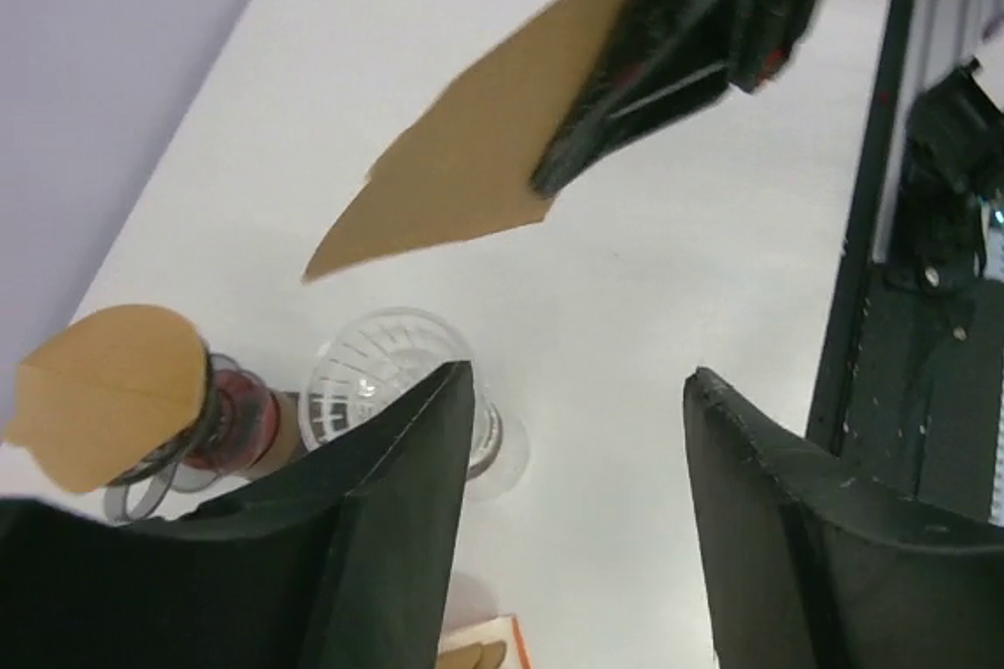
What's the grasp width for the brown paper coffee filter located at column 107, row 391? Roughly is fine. 11 centimetres
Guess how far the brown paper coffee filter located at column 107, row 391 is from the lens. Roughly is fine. 39 centimetres
